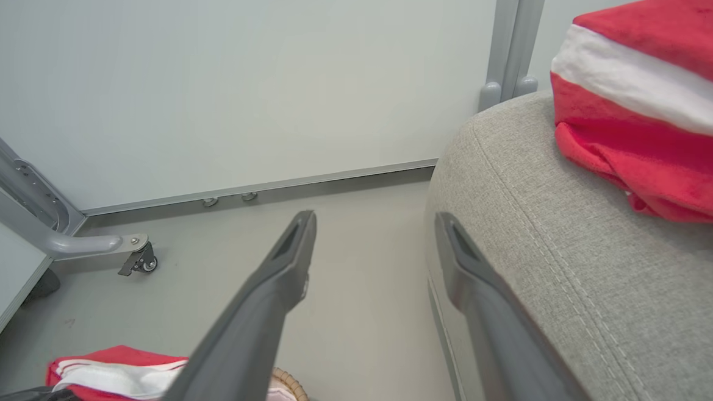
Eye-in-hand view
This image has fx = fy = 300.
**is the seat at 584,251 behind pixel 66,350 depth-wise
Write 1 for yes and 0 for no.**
0

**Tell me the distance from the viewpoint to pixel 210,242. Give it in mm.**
Close to 679 mm.

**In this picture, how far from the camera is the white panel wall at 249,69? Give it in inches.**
About 19.9 in from the camera.

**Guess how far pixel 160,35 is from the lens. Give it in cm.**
Approximately 46.0 cm.

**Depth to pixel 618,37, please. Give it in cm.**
Maybe 16.6 cm.

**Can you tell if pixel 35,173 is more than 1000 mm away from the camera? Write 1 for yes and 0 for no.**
0

